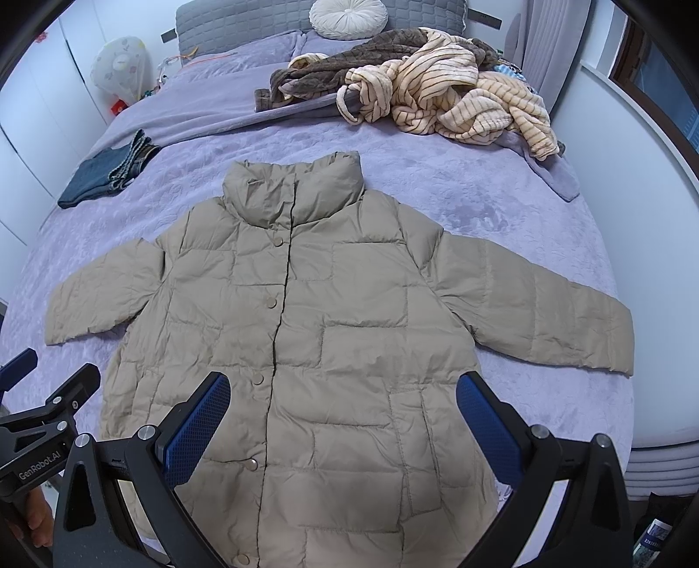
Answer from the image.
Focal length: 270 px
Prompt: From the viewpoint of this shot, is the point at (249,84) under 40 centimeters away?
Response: No

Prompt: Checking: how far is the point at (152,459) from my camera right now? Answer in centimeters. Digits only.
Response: 5

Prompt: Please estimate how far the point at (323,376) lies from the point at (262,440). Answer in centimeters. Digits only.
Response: 10

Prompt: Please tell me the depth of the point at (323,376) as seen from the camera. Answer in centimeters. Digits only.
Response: 29

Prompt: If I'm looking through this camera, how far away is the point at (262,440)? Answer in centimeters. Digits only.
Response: 26

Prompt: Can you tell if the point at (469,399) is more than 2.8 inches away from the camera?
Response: Yes

